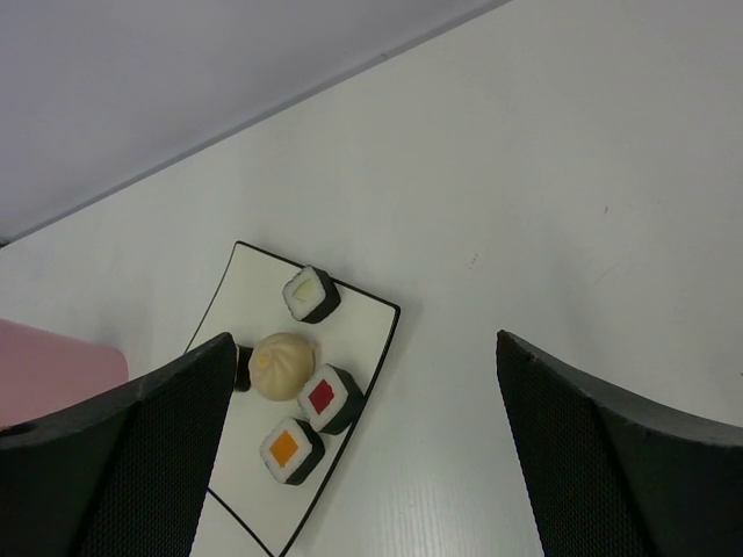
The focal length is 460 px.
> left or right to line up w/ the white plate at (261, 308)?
Left
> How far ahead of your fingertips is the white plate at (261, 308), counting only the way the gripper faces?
19.2 centimetres
